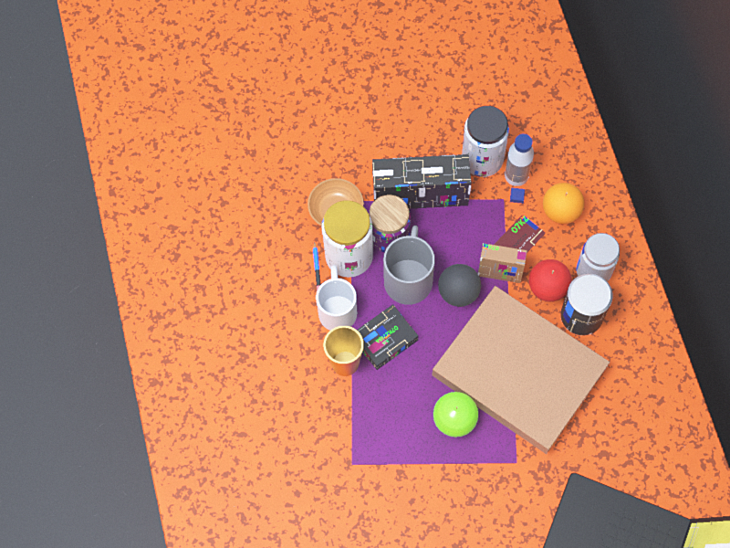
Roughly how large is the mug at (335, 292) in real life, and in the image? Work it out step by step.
Actual span ≈ 10.0 cm
Edges: (331, 267), (340, 325)
Span in the image = √((340 − 331)² + (325 − 267)²) = 59 px
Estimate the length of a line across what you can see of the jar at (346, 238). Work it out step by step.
Actual span ≈ 8.1 cm
Edges: (323, 239), (372, 237)
Span in the image = √((372 − 323)² + (239 − 237)²) = 49 px
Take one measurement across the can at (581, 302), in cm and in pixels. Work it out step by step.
Actual span ≈ 7.0 cm
Edges: (566, 296), (606, 312)
Span in the image = √((606 − 566)² + (312 − 296)²) = 43 px
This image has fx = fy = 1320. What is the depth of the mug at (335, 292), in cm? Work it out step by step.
Depth = focal length × actual span ÷ span in the image = 1320 × 10.0 ÷ 59 = 223.7 cm
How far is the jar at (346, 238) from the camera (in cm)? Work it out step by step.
Depth = focal length × actual span ÷ span in the image = 1320 × 8.1 ÷ 49 = 218.2 cm
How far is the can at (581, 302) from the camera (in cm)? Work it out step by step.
Depth = focal length × actual span ÷ span in the image = 1320 × 7.0 ÷ 43 = 214.9 cm
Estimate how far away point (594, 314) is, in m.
2.170
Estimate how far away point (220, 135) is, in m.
2.425
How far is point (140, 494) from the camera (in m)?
2.853
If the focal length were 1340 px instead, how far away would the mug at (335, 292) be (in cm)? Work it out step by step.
Depth = focal length × actual span ÷ span in the image = 1340 × 10.0 ÷ 59 = 227.1 cm
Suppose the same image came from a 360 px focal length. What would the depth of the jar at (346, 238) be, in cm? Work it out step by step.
Depth = focal length × actual span ÷ span in the image = 360 × 8.1 ÷ 49 = 59.5 cm
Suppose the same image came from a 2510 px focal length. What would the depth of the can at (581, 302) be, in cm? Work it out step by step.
Depth = focal length × actual span ÷ span in the image = 2510 × 7.0 ÷ 43 = 408.6 cm
